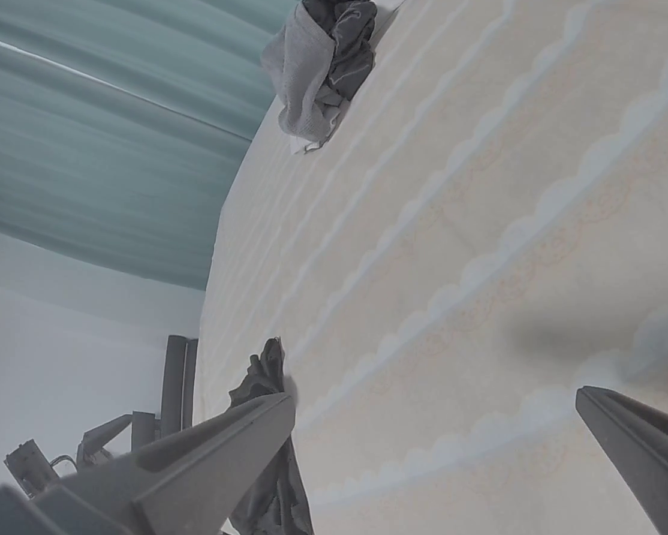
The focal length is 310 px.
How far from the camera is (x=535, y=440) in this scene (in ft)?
0.338

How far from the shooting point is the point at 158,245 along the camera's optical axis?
2379 millimetres

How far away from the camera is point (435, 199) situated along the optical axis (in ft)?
0.634

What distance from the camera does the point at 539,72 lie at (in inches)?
5.15

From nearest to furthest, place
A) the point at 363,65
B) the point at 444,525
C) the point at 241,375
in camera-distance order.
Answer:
the point at 444,525, the point at 363,65, the point at 241,375

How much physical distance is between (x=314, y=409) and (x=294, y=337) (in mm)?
95

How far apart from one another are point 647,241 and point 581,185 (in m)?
0.040

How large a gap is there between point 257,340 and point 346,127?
341 mm

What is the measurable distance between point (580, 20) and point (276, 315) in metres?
0.442

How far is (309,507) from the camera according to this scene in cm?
26.4

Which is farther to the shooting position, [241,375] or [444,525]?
[241,375]

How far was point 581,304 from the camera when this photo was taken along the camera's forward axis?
0.098 metres

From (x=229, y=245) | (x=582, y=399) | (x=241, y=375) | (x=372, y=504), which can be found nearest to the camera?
(x=582, y=399)

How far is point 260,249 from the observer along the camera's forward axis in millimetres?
609

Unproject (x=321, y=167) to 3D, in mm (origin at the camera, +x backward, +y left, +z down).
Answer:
(-411, 20, -132)

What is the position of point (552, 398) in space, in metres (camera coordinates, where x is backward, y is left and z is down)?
(-0.101, -0.085, 0.056)

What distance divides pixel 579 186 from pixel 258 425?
152 mm

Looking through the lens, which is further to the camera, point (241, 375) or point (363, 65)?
point (241, 375)

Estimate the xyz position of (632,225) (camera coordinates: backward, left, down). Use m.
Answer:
(-0.082, -0.112, -0.015)

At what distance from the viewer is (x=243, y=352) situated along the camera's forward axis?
22.38 inches

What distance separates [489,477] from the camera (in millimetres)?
118

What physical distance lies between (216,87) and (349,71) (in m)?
1.447

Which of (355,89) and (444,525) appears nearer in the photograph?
(444,525)
